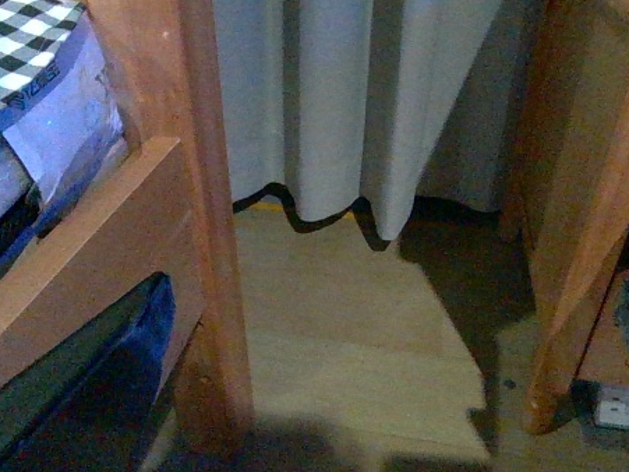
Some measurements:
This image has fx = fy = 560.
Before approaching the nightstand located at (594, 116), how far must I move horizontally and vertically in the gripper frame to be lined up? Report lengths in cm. The gripper should go 20.0 cm to the right and 11.5 cm down.
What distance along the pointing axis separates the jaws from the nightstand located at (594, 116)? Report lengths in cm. The nightstand located at (594, 116) is 34.5 cm ahead.
